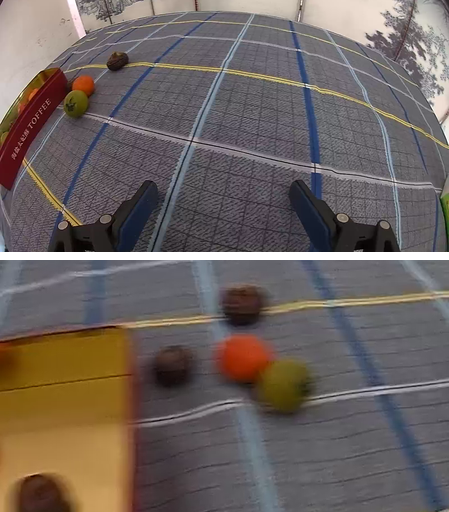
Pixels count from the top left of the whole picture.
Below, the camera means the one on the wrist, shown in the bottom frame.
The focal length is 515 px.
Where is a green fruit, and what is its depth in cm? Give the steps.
Pixel: (283, 385)
Edge pixels: (265, 409), (304, 364)
Size in pixels = √((304 − 265)² + (409 − 364)²) = 60 px
True size ≈ 4.0 cm
Depth = focal length × true size ÷ size in pixels = 515 × 4.0 ÷ 60 = 34.3 cm
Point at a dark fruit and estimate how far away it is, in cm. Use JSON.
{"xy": [43, 499], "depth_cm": 29.4}
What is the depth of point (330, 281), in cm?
45.5
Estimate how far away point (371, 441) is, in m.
0.319
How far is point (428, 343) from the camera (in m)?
0.381
